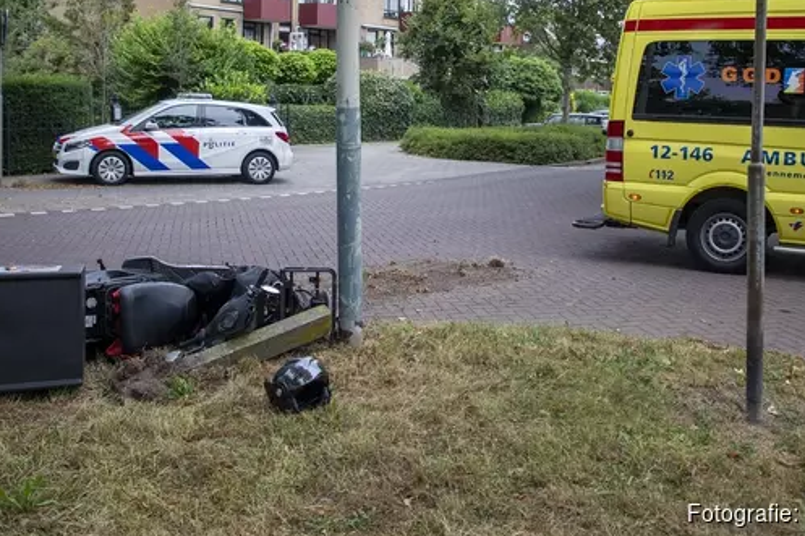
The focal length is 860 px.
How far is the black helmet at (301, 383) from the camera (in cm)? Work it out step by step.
Edges: (264, 383), (330, 384)
True span ≈ 31.4 cm
Apparent span = √((330 − 264)² + (384 − 383)²) = 66 px
Distance = focal length × true span / apparent span = 860 × 31.4 / 66 = 409.2 cm
